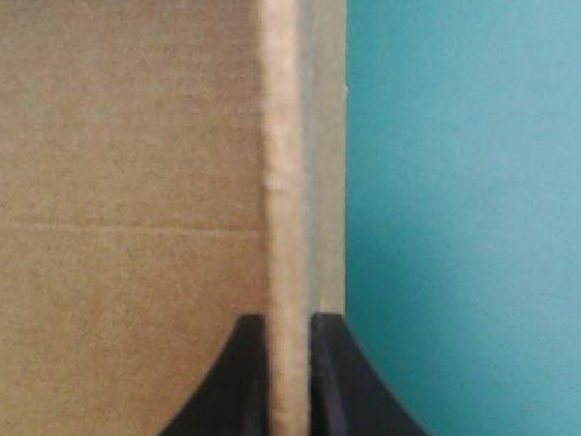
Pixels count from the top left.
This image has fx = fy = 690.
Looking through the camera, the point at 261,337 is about 10.9cm away.
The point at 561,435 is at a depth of 33.2cm.
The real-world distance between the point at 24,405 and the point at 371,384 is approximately 13.9cm.
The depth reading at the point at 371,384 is 9.6cm.
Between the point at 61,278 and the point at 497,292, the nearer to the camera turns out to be the point at 61,278.
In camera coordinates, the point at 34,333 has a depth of 19.5cm.
